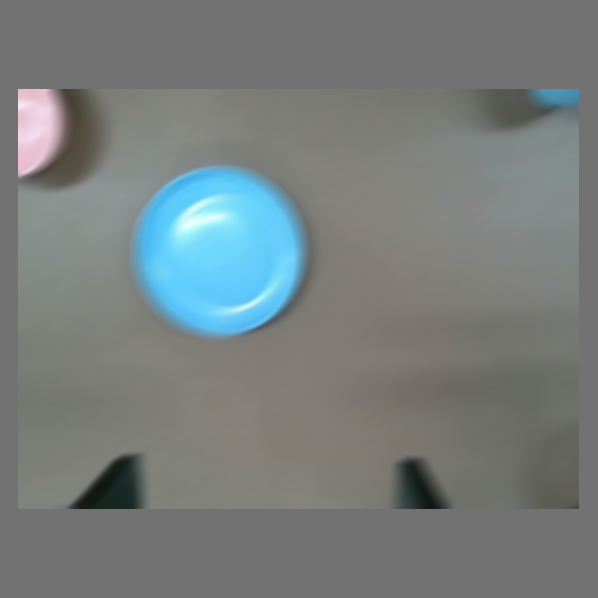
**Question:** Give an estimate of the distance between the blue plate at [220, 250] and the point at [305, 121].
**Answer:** Looks like 185 millimetres.

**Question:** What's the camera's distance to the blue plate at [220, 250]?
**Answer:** Around 544 millimetres.

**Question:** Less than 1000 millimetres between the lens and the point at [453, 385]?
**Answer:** Yes

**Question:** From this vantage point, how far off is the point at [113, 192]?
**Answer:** The point at [113, 192] sits about 541 millimetres away.

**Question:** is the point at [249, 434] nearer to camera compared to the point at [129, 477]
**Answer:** No

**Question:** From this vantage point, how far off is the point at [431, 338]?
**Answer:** Looks like 561 millimetres.

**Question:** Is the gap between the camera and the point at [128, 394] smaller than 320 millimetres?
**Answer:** No

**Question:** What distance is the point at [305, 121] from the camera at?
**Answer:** The point at [305, 121] sits about 525 millimetres away.

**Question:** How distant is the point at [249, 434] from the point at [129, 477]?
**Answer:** ~462 millimetres

